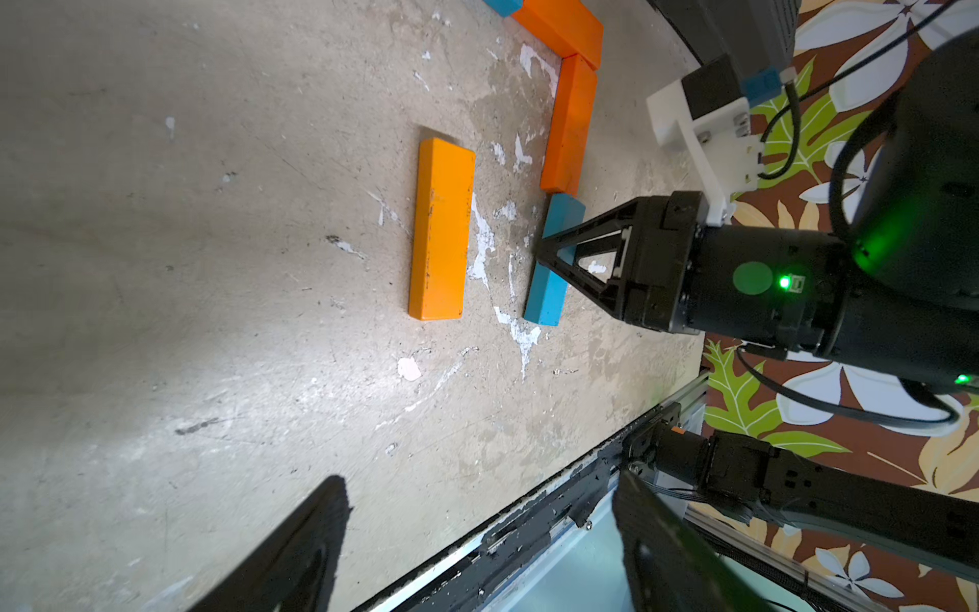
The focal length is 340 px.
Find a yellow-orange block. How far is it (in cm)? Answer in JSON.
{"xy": [441, 229], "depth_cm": 18.0}
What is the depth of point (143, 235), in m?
0.11
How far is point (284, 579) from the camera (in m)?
0.07
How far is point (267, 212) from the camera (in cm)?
13.7
